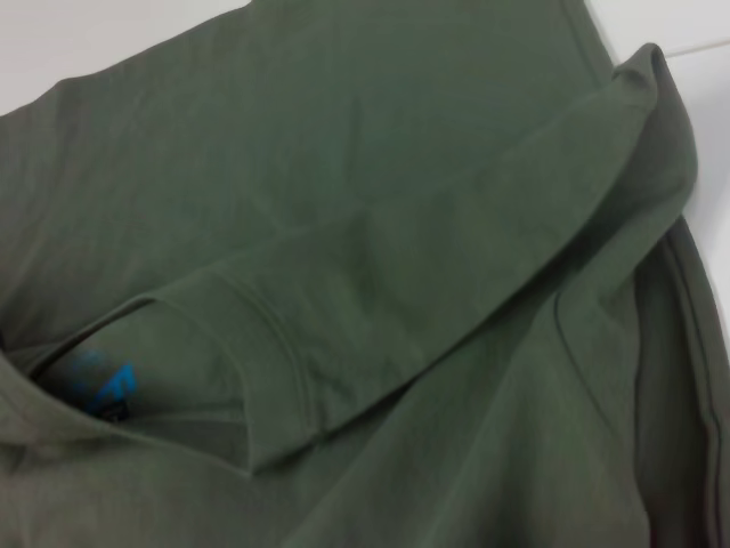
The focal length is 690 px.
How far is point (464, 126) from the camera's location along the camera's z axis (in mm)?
314

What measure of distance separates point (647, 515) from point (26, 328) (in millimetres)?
309

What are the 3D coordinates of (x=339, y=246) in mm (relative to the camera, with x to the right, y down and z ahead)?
(-14, -13, 290)

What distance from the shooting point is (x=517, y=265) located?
253 millimetres

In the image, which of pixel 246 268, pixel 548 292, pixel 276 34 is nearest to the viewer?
pixel 548 292

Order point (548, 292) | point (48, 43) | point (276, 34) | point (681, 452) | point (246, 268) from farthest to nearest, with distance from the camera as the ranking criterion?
point (48, 43) → point (276, 34) → point (246, 268) → point (548, 292) → point (681, 452)

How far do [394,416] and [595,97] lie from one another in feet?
0.444

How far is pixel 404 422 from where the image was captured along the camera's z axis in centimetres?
24.2

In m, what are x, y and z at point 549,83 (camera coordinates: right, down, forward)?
(0.078, -0.085, 0.306)

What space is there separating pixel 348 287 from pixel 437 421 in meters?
0.070

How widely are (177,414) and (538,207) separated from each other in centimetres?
16.9

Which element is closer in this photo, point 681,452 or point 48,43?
point 681,452

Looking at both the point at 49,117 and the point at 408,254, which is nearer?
the point at 408,254

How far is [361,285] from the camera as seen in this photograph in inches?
10.99

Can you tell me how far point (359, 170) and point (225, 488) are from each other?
153mm

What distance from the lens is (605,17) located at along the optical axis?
0.313m

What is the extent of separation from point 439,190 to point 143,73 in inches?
10.22

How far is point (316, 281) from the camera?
0.286 m

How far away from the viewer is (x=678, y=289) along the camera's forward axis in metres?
0.234

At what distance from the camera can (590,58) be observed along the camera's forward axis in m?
0.304

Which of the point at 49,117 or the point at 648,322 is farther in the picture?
the point at 49,117

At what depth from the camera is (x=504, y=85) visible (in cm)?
31.6

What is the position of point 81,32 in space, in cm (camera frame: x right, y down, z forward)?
(-21.5, -18.1, 51.7)
